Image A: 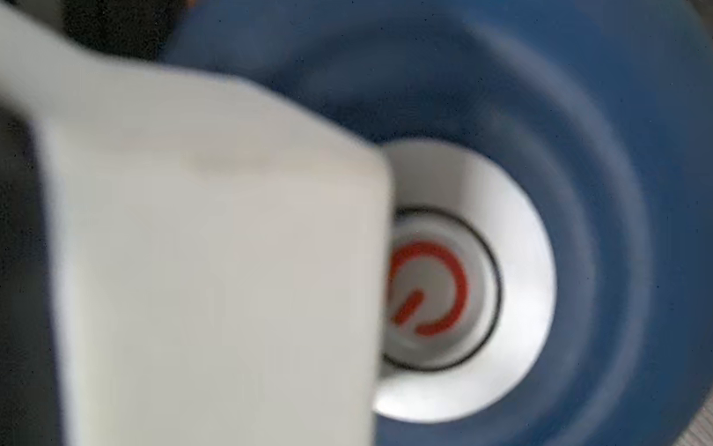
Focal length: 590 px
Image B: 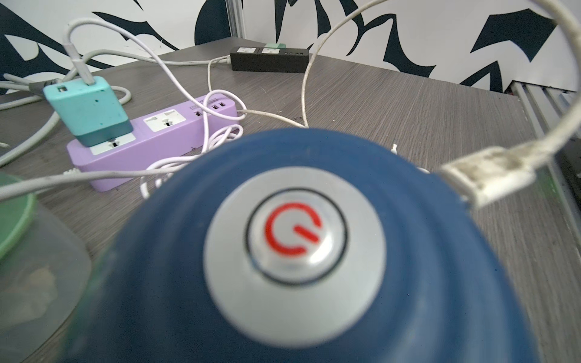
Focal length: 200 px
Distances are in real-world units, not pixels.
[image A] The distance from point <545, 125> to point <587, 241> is 1.1 cm.
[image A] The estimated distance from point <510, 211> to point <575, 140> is 0.9 cm.
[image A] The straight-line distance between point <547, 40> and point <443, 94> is 1.1 cm.
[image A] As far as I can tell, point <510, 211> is 5.9 cm from the camera.
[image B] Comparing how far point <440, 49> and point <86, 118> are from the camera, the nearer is point <86, 118>.
